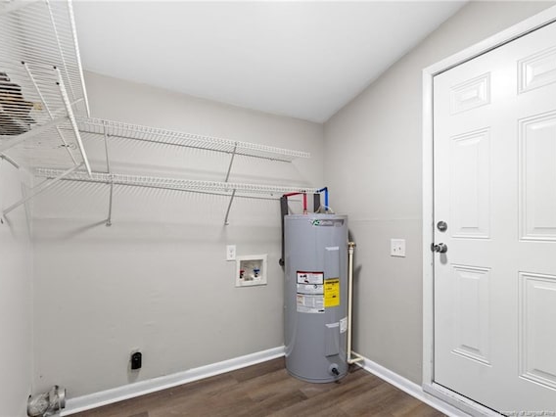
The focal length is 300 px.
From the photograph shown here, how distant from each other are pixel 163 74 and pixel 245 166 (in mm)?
835

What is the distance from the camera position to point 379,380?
6.91 feet

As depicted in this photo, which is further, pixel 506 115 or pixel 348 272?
pixel 348 272

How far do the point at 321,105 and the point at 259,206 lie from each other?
100 centimetres

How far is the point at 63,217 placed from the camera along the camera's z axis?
72.1 inches

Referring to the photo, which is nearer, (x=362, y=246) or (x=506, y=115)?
(x=506, y=115)

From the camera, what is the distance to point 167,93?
2138mm

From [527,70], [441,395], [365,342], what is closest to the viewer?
[527,70]

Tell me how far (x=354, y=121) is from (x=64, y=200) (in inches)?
82.7

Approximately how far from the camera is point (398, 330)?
2047mm

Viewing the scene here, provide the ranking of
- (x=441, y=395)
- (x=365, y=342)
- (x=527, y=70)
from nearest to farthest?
1. (x=527, y=70)
2. (x=441, y=395)
3. (x=365, y=342)

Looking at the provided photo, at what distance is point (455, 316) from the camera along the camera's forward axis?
174cm

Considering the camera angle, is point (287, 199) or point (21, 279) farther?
point (287, 199)

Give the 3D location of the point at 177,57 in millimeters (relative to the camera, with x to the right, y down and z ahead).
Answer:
(-614, -931, 1878)

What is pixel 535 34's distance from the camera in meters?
1.42

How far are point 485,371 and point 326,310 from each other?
0.96 m

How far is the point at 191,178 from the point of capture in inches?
86.6

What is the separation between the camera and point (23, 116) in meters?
0.93

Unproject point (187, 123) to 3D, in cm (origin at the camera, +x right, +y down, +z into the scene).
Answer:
(-65, -61, 219)

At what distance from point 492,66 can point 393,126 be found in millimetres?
662

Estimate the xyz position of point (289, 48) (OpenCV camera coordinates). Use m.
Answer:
(0.07, -1.02, 1.90)

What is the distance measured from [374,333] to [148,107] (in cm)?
229

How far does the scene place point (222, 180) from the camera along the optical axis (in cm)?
231
